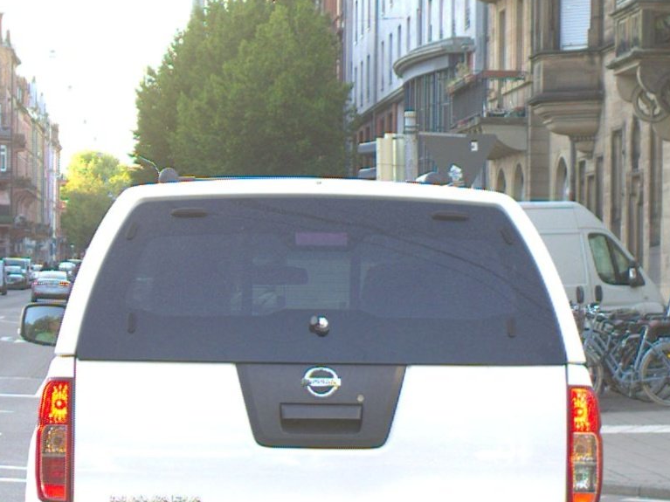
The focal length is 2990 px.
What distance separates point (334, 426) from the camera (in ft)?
28.8

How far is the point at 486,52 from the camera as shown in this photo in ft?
263

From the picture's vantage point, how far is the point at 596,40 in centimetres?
5729

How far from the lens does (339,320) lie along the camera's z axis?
8.95 m

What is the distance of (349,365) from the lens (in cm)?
880

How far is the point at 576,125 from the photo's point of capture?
57.9 meters

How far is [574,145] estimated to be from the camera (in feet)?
210

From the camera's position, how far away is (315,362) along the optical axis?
879 centimetres
